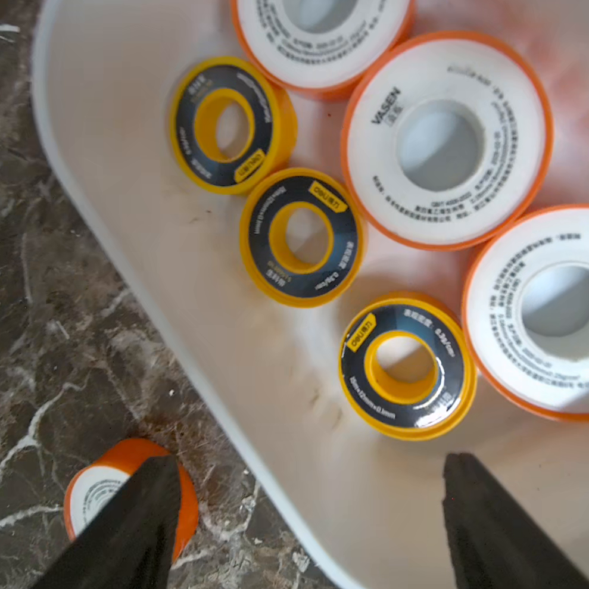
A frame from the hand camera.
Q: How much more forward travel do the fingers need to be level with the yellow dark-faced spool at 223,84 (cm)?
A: 12.0
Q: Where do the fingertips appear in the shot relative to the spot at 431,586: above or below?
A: above
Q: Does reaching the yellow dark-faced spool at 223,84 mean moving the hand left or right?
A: left
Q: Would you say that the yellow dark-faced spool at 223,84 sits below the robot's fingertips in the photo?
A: no
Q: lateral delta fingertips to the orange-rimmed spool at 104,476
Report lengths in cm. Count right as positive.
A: -11.1
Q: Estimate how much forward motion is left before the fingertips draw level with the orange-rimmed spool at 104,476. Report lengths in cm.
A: 7.9
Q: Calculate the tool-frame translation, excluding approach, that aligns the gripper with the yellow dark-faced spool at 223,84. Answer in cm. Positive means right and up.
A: (-3.6, 6.8)
